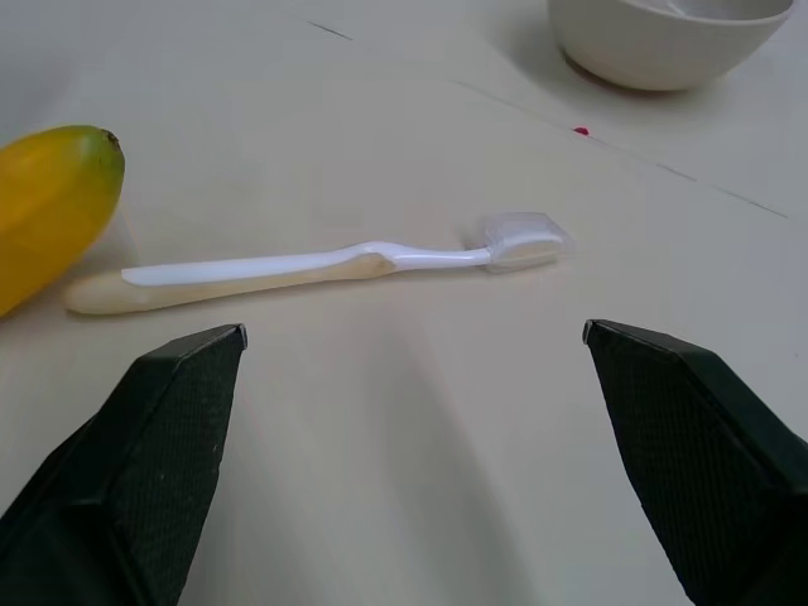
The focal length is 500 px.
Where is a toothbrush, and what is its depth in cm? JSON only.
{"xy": [316, 265], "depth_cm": 17.8}
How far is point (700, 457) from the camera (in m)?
0.066
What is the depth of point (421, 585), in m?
0.130
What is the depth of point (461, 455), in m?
0.152
